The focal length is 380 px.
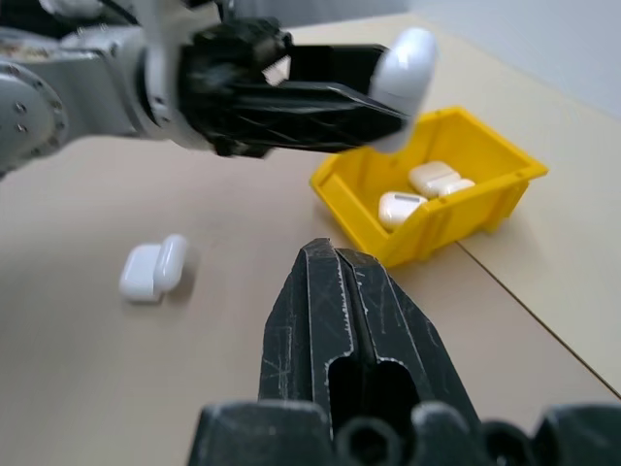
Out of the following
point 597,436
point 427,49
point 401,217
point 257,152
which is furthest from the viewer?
point 401,217

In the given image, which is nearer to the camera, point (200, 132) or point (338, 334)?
point (338, 334)

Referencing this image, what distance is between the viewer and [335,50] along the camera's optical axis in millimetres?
196

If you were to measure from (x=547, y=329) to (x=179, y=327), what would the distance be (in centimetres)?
29.2

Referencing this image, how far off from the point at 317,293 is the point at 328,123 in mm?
102

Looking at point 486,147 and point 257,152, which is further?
point 486,147

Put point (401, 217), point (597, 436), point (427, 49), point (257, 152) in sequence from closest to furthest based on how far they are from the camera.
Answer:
point (597, 436) < point (427, 49) < point (257, 152) < point (401, 217)

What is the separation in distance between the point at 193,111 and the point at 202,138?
23 mm

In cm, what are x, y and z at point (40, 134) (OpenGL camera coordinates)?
(-14.8, 5.5, -21.1)

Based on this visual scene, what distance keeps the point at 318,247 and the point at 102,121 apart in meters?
0.19

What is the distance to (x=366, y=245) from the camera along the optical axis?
0.971 ft

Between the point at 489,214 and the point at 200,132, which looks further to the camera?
the point at 489,214

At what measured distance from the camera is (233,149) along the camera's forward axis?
8.11 inches

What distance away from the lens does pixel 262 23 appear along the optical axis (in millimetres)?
188

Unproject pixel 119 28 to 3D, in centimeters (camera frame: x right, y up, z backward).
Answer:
(-10.0, 11.1, -20.5)

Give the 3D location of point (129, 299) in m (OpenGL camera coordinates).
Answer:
(-0.136, -0.051, -0.296)

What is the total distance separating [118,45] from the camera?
193mm

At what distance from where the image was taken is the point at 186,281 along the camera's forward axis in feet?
1.04

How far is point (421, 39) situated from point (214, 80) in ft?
0.29

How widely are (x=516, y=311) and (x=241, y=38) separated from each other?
29.4cm

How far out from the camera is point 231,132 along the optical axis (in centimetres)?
17.6

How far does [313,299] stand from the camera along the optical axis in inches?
2.64

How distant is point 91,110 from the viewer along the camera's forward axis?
0.21 meters
